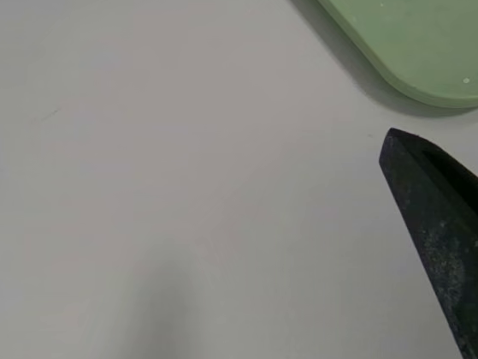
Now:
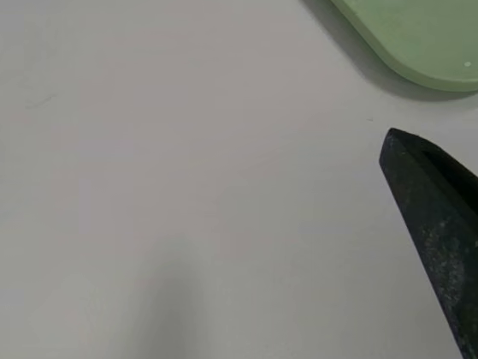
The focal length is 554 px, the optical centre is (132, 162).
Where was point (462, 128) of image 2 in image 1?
[462, 142]
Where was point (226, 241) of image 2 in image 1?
[227, 255]
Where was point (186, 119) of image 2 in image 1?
[188, 134]
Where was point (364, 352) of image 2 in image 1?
out of view
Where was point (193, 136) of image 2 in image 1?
[195, 151]
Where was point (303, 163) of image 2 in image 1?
[303, 178]
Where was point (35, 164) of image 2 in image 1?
[39, 178]
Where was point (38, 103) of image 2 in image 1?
[43, 117]
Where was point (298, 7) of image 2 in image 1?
[299, 22]
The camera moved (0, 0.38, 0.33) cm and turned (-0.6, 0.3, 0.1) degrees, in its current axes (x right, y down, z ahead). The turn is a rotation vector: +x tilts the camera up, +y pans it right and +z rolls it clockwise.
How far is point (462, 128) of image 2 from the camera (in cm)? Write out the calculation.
Match in image 1: (462, 142)
Lens distortion: small
With the camera's turn undone = (462, 142) rotated by (0.6, -0.3, -0.1) degrees = (458, 136)
Disparity in y = 136 − 128 = 8 px, too small to triangulate
Depth ≈ 23.3 cm
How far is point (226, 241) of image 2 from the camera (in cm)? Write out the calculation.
Match in image 1: (227, 255)
Lens distortion: small
With the camera's turn undone = (227, 255) rotated by (0.6, -0.3, -0.1) degrees = (224, 249)
Disparity in y = 249 − 241 = 8 px, too small to triangulate
Depth ≈ 22.5 cm
